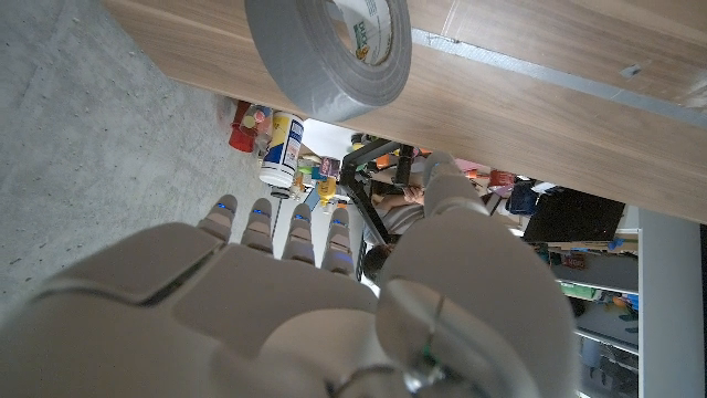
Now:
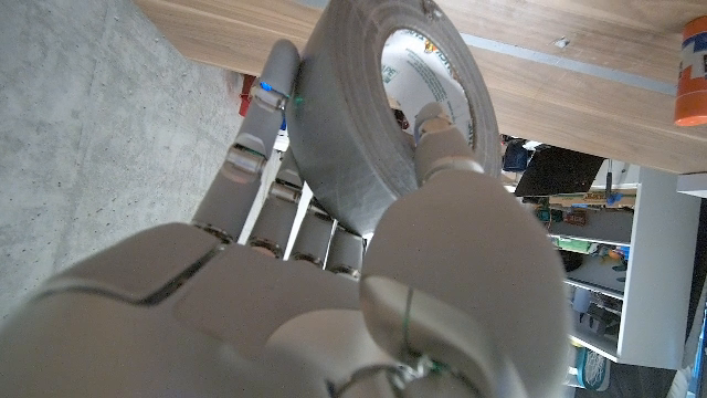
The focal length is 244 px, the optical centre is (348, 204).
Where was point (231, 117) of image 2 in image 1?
[219, 147]
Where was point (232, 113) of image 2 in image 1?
[221, 143]
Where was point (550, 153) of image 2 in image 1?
[563, 196]
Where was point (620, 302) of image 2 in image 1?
[634, 356]
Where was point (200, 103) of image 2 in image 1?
[183, 129]
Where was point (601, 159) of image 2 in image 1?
[622, 205]
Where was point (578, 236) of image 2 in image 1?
[580, 281]
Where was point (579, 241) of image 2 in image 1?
[582, 287]
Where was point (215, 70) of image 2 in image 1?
[205, 95]
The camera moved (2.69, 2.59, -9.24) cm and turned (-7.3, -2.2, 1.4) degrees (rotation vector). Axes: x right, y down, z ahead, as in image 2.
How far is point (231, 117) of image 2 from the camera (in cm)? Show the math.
In image 1: (219, 147)
Lens distortion: small
Corrected for the turn = (219, 147) rotated by (7.3, 2.2, -1.4) degrees = (224, 118)
Parallax in x = 224 − 231 = -7 px, too small to triangulate
Estimated depth ≈ 85.8 cm
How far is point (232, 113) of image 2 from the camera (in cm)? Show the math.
In image 1: (221, 143)
Lens distortion: small
Corrected for the turn = (221, 143) rotated by (7.3, 2.2, -1.4) degrees = (226, 113)
Parallax in x = 226 − 232 = -6 px, too small to triangulate
Estimated depth ≈ 85.9 cm
